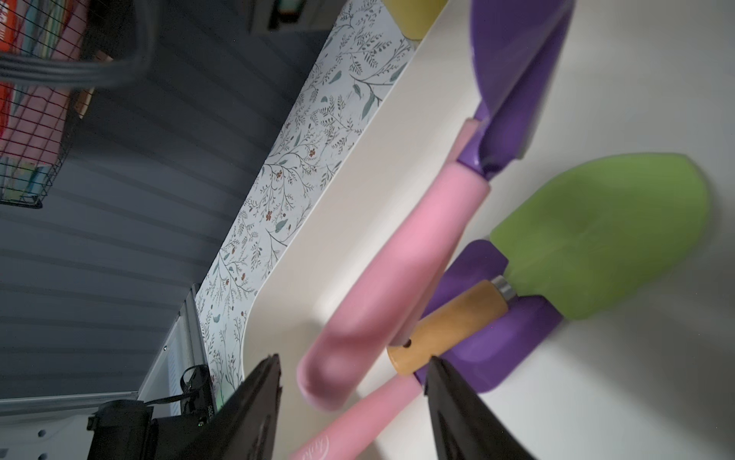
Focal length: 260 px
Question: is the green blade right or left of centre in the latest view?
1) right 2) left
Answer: 1

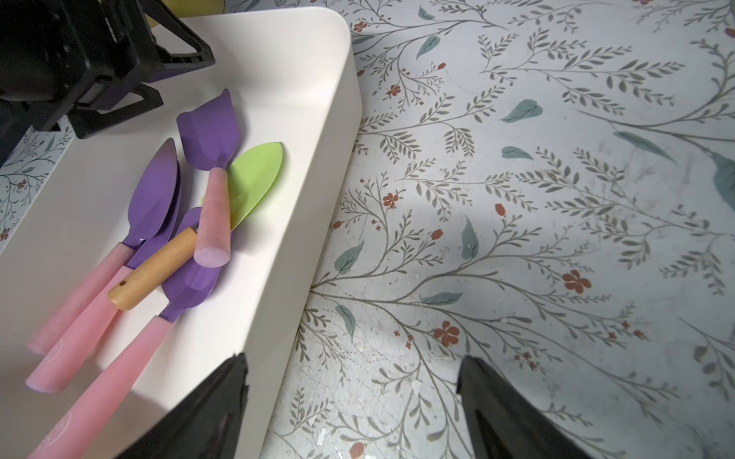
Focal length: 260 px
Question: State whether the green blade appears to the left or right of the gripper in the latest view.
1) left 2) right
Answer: 1

